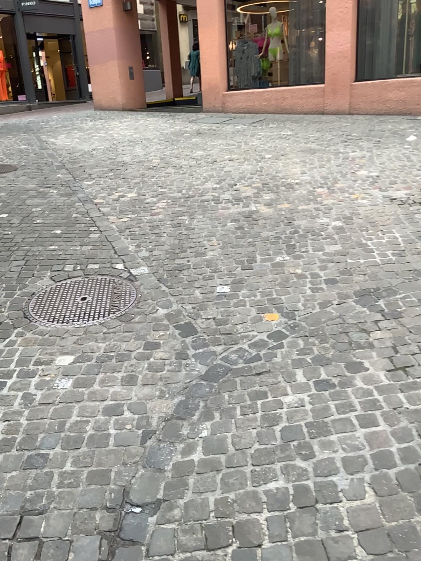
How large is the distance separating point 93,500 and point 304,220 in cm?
310

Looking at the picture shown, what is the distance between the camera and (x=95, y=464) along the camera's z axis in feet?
6.65

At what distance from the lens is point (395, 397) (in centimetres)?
215

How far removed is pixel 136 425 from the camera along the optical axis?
2.23 metres

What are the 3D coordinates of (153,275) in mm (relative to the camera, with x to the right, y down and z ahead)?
(-408, -38, 3647)

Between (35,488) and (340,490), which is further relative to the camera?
(35,488)

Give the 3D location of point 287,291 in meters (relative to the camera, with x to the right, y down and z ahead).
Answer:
(0.49, 0.07, 3.25)

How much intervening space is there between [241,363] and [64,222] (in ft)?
9.18

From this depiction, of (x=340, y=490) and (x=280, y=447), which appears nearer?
(x=340, y=490)

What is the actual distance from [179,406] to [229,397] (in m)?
0.23

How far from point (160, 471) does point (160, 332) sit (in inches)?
41.9

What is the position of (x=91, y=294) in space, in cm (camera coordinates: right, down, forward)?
(-80, 9, 343)

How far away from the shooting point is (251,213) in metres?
4.64

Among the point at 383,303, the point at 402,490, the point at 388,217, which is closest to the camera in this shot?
the point at 402,490

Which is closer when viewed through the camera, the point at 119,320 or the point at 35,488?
the point at 35,488

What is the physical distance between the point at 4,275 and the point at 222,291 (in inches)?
63.8

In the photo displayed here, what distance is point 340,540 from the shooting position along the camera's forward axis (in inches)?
63.2

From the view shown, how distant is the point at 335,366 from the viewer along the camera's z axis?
244cm

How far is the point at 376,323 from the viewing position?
2779 mm

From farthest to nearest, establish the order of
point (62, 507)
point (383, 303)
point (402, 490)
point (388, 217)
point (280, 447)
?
point (388, 217) > point (383, 303) > point (280, 447) > point (62, 507) > point (402, 490)

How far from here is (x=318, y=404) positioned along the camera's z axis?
2189 mm

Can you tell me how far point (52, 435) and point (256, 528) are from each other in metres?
0.97

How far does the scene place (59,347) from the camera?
2.82m
